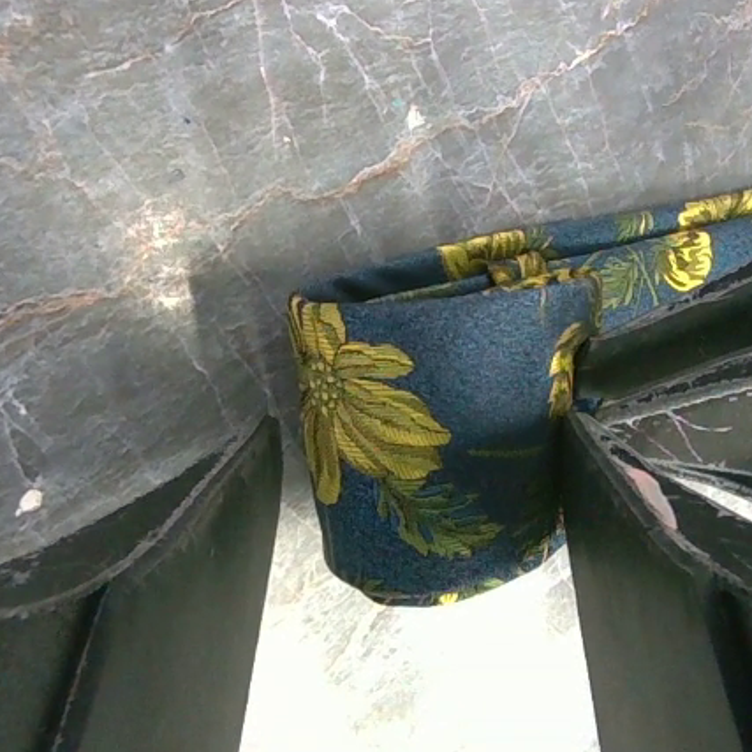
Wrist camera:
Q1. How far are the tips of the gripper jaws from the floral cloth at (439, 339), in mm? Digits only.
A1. 35

